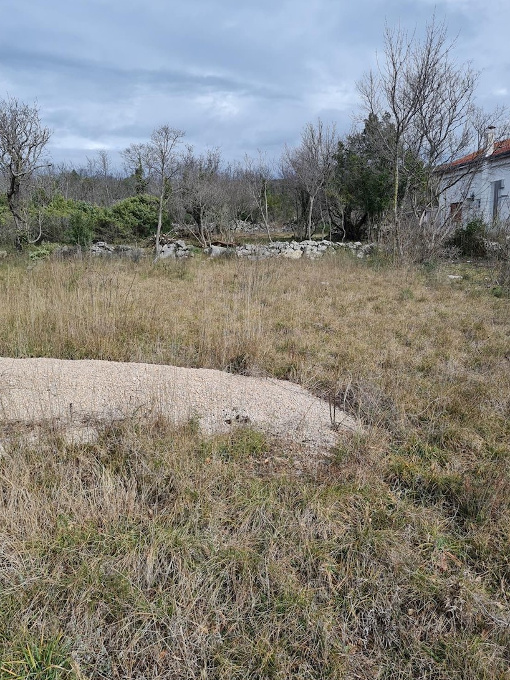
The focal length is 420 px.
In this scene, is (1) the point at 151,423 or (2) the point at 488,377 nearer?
(1) the point at 151,423

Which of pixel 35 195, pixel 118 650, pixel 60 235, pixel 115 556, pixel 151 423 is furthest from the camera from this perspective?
pixel 35 195

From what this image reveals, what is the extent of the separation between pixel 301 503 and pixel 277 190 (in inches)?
1061

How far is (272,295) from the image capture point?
6.94 metres

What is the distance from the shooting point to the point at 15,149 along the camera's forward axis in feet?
33.4

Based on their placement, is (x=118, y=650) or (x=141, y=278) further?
(x=141, y=278)

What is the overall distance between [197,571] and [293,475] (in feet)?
2.67

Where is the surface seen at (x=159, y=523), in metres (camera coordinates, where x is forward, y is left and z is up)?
(1.90, 0.44, -0.84)

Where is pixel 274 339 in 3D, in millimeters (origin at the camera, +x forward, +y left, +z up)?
(4659, -212, 7)

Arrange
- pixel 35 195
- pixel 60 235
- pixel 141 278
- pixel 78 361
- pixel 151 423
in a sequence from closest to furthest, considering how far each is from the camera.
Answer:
1. pixel 151 423
2. pixel 78 361
3. pixel 141 278
4. pixel 60 235
5. pixel 35 195

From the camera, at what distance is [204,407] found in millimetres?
2982

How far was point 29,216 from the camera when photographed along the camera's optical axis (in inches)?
497

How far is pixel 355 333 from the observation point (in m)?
5.19

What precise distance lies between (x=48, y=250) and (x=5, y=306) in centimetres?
618

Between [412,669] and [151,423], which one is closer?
[412,669]

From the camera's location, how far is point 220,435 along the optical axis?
8.62 ft

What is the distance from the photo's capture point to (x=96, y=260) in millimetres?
9141

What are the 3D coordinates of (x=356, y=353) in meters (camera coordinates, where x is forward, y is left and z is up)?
(4.34, -1.05, -0.14)

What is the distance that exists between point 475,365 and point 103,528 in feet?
12.2

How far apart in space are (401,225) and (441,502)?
10878 mm

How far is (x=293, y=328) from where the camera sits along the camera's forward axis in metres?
5.17

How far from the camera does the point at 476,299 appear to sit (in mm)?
7257

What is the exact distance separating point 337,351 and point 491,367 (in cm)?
147
